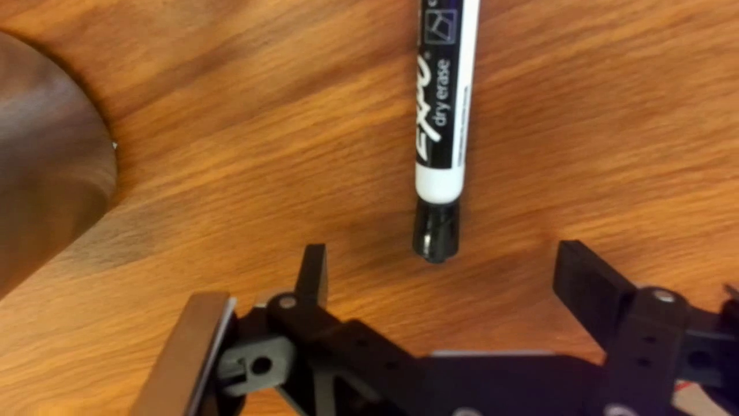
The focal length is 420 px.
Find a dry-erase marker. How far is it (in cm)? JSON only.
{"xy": [442, 116], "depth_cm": 14.0}
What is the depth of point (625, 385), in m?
0.07
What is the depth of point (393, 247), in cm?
18.5
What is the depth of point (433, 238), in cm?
16.5
